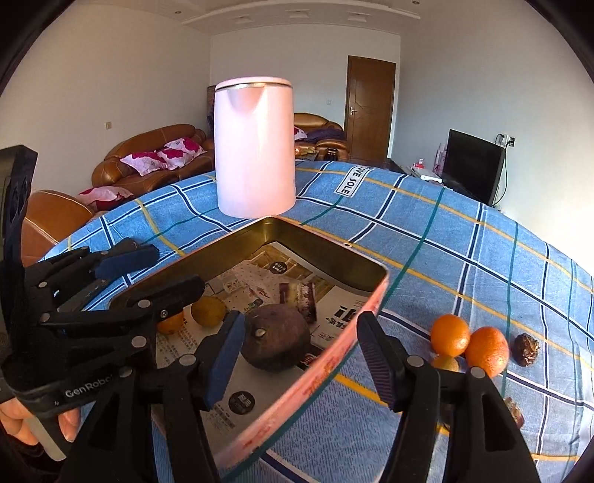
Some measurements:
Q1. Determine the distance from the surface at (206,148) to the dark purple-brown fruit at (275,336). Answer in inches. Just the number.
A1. 137.7

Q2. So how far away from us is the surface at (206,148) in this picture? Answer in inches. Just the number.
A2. 114.5

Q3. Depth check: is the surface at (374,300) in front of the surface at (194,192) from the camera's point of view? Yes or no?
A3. yes

